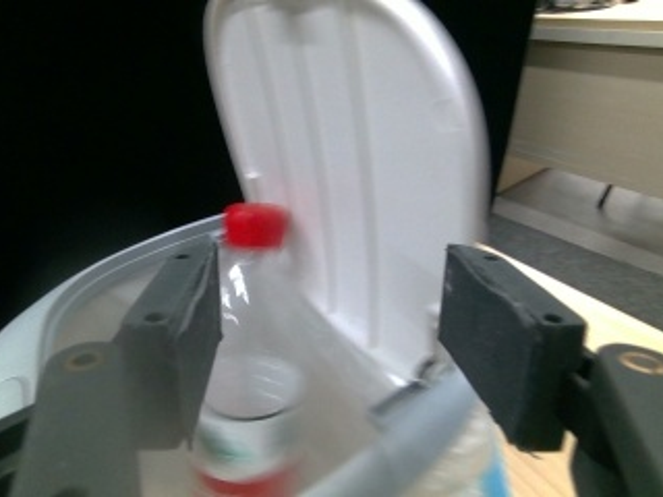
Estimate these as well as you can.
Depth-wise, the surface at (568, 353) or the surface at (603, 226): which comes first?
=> the surface at (568, 353)
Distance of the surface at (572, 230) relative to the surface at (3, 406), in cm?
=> 201 cm
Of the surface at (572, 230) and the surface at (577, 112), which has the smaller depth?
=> the surface at (577, 112)
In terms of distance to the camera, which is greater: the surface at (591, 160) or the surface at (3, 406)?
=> the surface at (591, 160)
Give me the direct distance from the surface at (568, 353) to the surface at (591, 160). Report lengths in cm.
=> 180 cm
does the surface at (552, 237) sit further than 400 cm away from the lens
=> no
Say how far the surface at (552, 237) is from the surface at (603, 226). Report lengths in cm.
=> 22 cm
